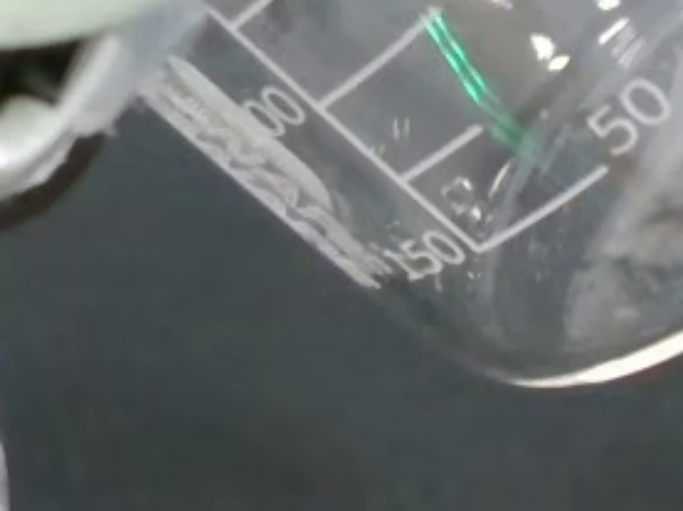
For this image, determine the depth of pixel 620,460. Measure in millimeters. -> Approx. 339 mm
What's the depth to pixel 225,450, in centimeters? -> Approx. 32.7 cm
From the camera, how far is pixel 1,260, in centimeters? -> Approx. 35.4 cm
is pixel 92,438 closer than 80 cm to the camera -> Yes
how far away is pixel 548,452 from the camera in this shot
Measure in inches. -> Approx. 13.3 in
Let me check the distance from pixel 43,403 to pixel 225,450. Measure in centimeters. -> Approx. 4.2 cm
